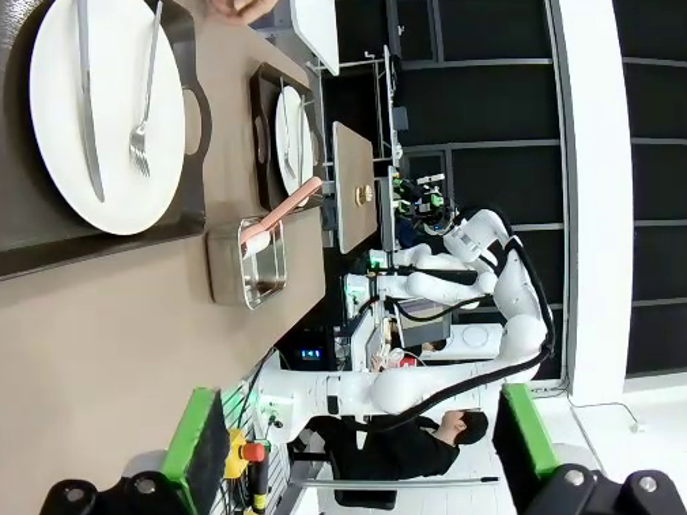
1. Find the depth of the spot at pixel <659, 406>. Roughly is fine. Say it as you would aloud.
Twelve feet.
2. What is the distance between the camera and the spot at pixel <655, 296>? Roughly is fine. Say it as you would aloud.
Thirteen feet.
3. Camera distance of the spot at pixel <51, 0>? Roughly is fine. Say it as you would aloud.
One foot.
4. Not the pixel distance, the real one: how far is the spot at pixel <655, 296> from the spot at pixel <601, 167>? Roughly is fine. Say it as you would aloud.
Five feet.
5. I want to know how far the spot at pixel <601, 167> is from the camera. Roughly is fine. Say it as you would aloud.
Thirteen feet.
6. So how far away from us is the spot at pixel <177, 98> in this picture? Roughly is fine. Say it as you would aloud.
Two feet.
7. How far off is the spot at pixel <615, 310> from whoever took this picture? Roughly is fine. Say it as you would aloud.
Thirteen feet.
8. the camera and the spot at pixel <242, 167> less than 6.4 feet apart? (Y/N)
Y.
